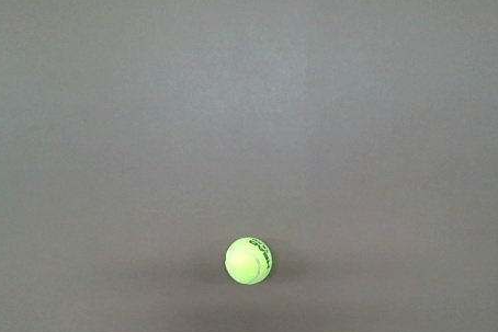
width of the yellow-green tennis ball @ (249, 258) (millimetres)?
Approx. 65 mm

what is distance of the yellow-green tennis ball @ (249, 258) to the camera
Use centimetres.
Approx. 58 cm

